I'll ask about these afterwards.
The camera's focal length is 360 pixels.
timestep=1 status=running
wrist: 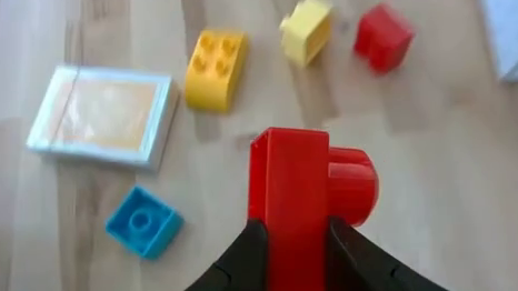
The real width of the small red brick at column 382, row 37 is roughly 0.038 m.
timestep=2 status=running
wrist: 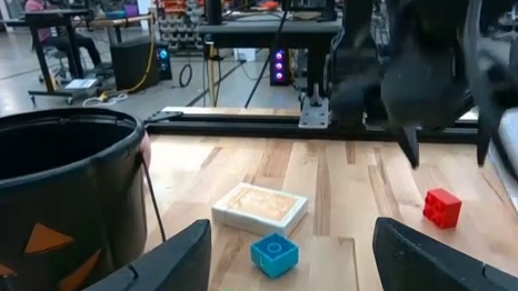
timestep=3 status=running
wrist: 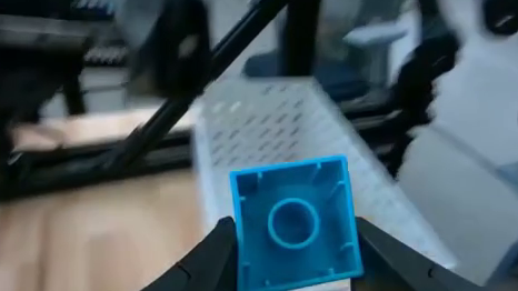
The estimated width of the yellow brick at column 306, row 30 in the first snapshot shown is 0.044 m.
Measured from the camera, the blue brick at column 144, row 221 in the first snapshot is 0.223 m away.
